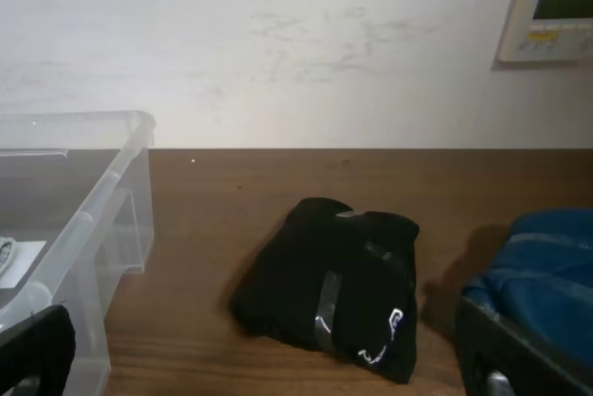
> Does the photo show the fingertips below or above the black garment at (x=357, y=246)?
below
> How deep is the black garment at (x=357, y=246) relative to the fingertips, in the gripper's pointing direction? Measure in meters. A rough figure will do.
0.19 m
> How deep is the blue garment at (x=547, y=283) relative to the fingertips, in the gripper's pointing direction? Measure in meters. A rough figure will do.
0.14 m
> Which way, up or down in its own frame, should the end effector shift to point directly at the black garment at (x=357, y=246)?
down
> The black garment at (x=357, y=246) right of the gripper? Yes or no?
yes
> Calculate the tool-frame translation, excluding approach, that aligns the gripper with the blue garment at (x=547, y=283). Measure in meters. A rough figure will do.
0.22 m right, 0.10 m down
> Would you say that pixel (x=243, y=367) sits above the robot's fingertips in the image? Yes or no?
no
